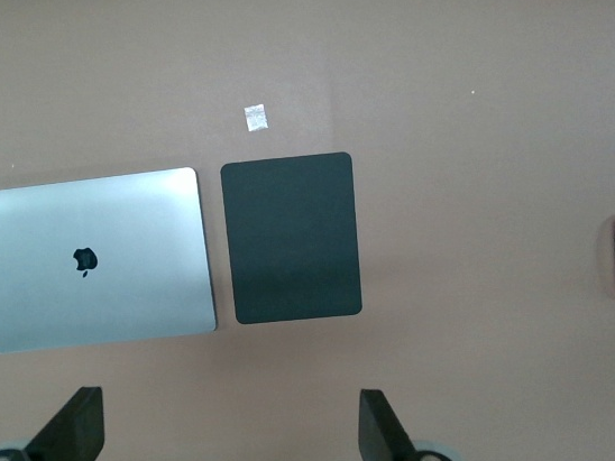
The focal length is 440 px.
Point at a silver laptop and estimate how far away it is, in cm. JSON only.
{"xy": [90, 260], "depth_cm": 54.6}
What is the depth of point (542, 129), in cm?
52.6
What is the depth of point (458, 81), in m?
0.520
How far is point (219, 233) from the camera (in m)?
0.550
